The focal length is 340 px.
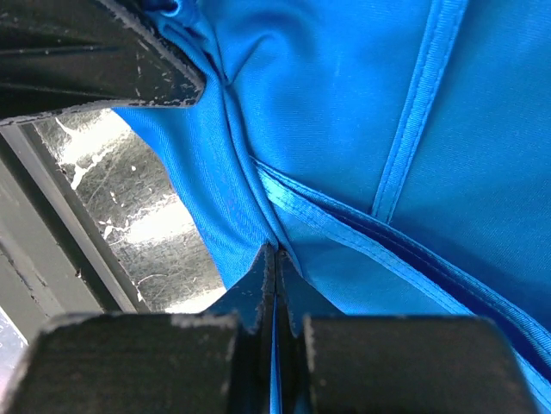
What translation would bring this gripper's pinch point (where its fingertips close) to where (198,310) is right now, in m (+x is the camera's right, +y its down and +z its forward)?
(-0.046, 0.040, 0.052)

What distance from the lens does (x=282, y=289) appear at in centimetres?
9.5

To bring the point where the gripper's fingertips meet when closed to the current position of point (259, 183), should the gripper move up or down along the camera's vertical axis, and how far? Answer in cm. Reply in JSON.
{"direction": "up", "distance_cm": 3.0}

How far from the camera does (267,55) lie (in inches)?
4.51

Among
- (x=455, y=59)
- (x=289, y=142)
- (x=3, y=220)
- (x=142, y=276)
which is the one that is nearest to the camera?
(x=455, y=59)

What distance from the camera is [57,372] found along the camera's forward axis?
0.099ft

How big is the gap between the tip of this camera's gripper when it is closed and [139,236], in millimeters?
90

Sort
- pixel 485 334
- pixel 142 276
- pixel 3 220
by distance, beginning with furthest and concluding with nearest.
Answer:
pixel 3 220, pixel 142 276, pixel 485 334

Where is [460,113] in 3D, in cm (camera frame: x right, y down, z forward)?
(6.0, -3.2, 11.0)

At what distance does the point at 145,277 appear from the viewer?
206 mm

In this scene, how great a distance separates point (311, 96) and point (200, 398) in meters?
0.108

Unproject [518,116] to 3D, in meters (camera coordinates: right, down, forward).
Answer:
(0.076, -0.030, 0.106)

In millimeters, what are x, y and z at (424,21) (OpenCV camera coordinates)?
(44, -57, 101)

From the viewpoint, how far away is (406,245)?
13.1 centimetres

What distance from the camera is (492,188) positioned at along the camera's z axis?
11.7 centimetres

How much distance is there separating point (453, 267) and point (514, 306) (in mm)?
26

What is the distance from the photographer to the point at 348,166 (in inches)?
5.02

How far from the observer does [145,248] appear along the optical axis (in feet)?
0.643

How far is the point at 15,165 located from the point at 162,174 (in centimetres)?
11.6

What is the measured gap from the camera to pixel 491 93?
0.105 m

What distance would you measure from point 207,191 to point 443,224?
95 millimetres

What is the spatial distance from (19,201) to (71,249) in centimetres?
4.5

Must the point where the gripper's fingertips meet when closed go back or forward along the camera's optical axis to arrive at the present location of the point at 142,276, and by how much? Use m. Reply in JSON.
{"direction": "forward", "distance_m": 0.058}

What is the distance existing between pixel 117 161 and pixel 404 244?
0.146 meters

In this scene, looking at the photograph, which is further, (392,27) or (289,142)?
(289,142)

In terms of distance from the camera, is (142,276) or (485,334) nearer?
(485,334)

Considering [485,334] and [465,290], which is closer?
[485,334]
